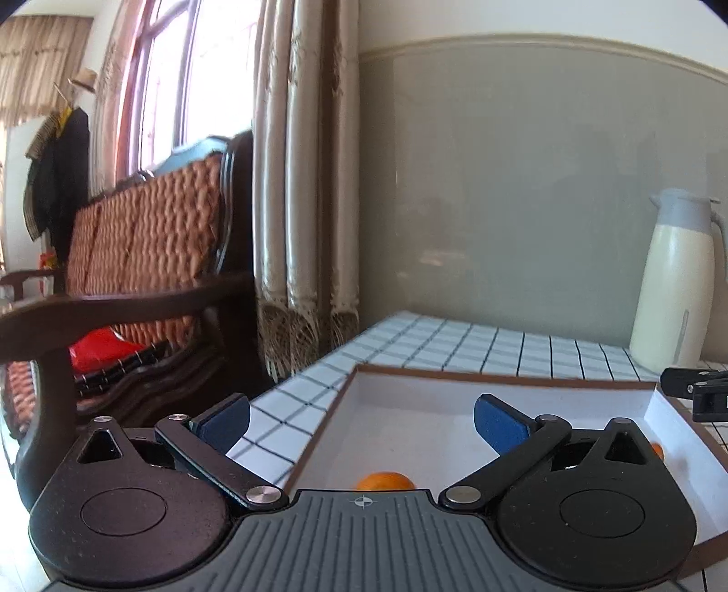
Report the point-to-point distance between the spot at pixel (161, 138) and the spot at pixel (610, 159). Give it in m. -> roughly 1.877 meters
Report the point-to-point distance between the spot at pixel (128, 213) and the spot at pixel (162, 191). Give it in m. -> roughly 0.282 meters
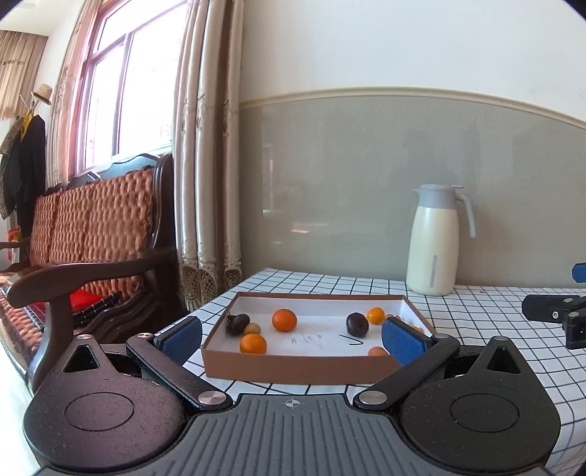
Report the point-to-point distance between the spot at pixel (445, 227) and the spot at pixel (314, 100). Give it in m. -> roughly 0.538 meters
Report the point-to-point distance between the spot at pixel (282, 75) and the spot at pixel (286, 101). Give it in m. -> roughly 0.106 meters
